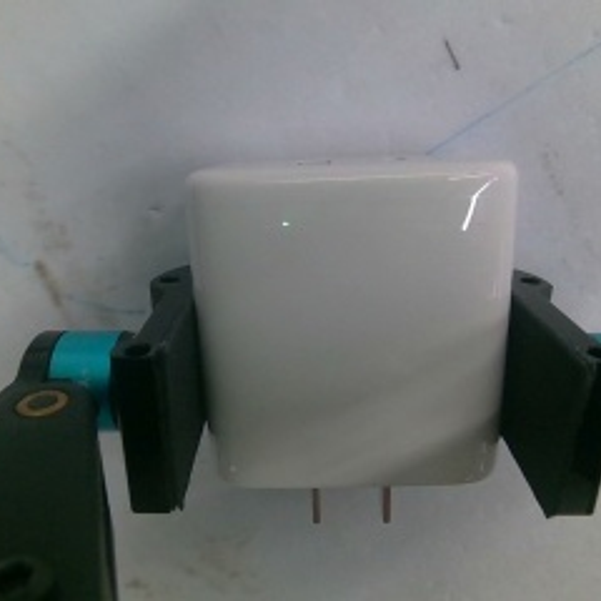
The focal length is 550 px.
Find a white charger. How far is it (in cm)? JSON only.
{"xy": [351, 251], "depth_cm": 6.7}
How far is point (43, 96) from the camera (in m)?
0.097
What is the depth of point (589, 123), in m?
0.093
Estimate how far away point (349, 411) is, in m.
0.073
